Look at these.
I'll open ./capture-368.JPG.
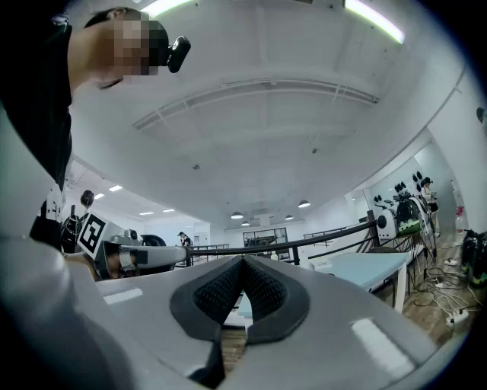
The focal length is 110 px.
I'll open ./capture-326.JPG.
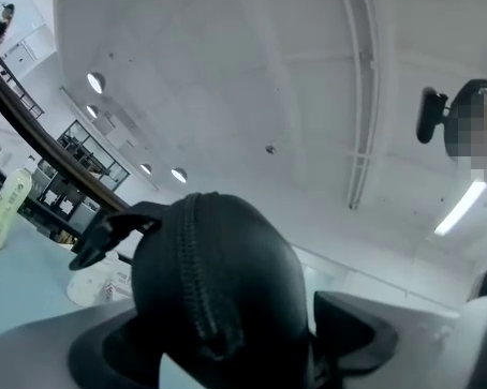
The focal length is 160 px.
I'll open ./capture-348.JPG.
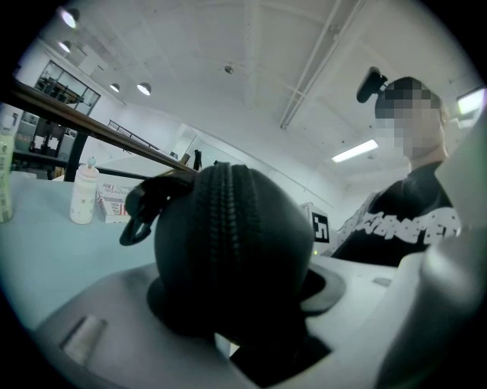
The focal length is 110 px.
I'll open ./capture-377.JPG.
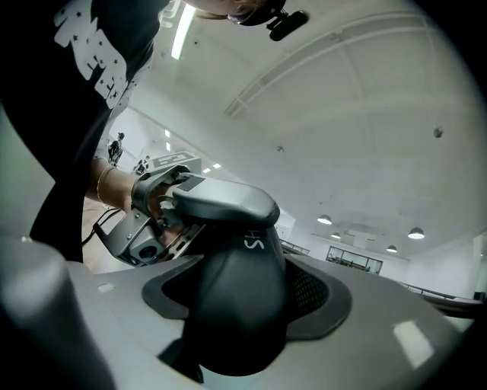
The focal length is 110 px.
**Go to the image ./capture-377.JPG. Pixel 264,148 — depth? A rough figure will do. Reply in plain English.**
Pixel 264,148 has a depth from the camera of 3.6 metres.

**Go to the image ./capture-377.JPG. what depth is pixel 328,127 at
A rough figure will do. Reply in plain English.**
The camera sees pixel 328,127 at a depth of 2.0 metres.

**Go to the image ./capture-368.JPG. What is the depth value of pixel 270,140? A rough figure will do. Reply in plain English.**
By my estimate, pixel 270,140 is 3.1 metres from the camera.

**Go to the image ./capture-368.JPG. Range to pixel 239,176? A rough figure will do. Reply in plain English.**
In camera coordinates, pixel 239,176 has a depth of 4.5 metres.

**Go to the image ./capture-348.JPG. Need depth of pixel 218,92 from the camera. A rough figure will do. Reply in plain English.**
The estimated depth of pixel 218,92 from the camera is 3.2 metres.

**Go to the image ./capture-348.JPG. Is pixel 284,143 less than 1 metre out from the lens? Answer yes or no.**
No

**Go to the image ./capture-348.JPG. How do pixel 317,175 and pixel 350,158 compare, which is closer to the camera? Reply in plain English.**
Of pixel 317,175 and pixel 350,158, the one in front from the camera's view is pixel 350,158.

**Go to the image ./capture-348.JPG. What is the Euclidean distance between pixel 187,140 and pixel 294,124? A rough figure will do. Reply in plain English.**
Straight-line distance, pixel 187,140 to pixel 294,124: 4.6 metres.

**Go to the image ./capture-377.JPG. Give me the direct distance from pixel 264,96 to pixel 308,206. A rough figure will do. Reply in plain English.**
distance from pixel 264,96 to pixel 308,206 is roughly 4.8 metres

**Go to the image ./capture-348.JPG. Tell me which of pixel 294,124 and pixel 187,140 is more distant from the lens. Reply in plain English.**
Of the pair pixel 294,124 and pixel 187,140, the one farther out is pixel 187,140.

